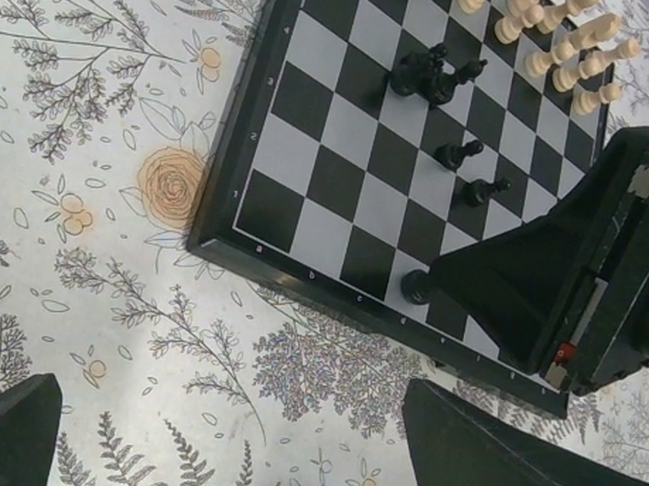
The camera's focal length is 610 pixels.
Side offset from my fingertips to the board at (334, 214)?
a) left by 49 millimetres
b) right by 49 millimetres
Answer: b) right by 49 millimetres
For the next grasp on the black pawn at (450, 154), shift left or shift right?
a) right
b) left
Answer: a) right
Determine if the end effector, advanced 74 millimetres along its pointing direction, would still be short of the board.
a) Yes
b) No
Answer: a) Yes
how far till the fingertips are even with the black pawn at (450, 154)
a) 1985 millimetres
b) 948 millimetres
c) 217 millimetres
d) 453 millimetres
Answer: c) 217 millimetres
